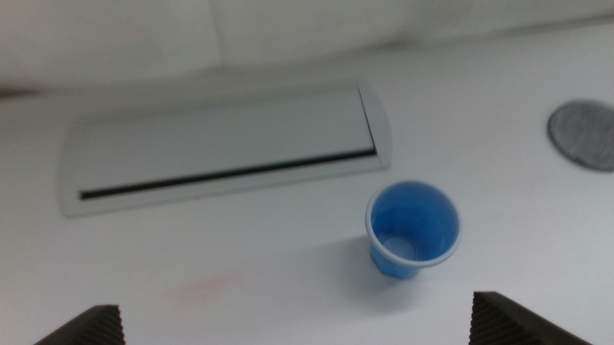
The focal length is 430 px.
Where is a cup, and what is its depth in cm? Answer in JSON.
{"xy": [413, 230], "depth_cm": 38.7}
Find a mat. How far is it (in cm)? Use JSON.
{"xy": [584, 135], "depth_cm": 43.6}
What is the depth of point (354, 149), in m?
0.452
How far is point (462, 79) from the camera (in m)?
0.489
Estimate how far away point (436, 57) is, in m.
0.509
